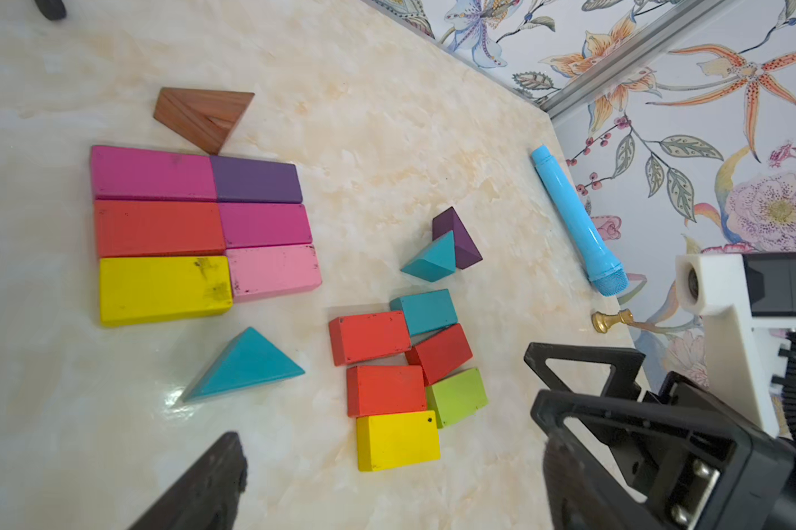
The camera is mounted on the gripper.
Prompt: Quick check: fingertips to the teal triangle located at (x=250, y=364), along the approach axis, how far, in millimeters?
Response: 86 mm

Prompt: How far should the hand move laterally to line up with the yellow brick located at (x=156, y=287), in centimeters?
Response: 12.4 cm left

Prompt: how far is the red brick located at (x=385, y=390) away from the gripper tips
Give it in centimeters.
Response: 17.3 cm

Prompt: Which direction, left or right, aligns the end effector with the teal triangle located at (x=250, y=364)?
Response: Left

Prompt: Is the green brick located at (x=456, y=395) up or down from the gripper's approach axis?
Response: Down

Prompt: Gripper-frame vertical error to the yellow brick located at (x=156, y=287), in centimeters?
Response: 2.1 cm down

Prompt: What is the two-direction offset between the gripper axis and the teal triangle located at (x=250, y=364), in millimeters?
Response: 76 mm left / 55 mm down

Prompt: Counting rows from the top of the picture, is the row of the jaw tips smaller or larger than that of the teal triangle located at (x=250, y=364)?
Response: Larger

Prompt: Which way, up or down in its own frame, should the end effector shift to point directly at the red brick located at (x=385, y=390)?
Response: Down

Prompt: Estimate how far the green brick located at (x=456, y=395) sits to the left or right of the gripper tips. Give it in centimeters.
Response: 4.7 cm right

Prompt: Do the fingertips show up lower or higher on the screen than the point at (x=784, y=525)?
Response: Higher

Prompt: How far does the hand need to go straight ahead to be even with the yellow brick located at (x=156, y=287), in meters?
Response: 0.102 m

